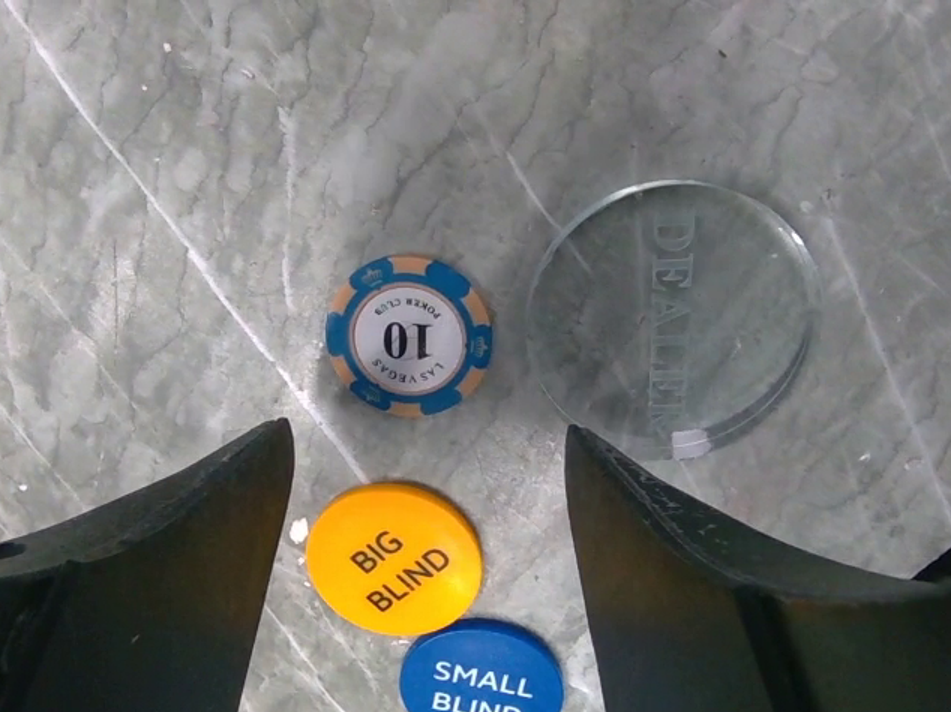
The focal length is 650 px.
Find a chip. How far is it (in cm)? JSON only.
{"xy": [408, 335], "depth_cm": 15.6}
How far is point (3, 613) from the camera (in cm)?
5.5
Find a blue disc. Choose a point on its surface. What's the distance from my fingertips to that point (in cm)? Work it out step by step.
Where the fingertips would meet: pixel (426, 440), depth ≈ 14.9 cm
Blue disc: pixel (479, 678), depth ≈ 18.9 cm
Forward = object depth - fingertip depth = 18.9 - 14.9 = 4.0 cm
Right of the fingertips ≈ 1.4 cm
Down from the fingertips ≈ 7.5 cm
Distance = sqrt(forward^2 + right^2 + down^2) = sqrt(4.0^2 + 1.4^2 + 7.5^2) = 8.6 cm
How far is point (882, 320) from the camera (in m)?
0.144
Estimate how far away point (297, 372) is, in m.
0.163
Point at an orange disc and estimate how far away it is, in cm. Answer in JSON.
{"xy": [395, 556], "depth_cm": 17.6}
